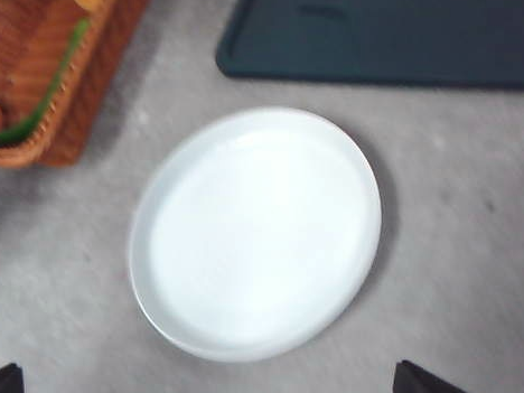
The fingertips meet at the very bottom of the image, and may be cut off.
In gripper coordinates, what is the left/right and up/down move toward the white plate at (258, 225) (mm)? It's 35 mm to the right and 37 mm down in the gripper's frame.
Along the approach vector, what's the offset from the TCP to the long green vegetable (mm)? I'd say 374 mm.
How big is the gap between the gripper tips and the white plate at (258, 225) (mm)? 245 mm away.
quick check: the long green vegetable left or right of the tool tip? I'd say left.
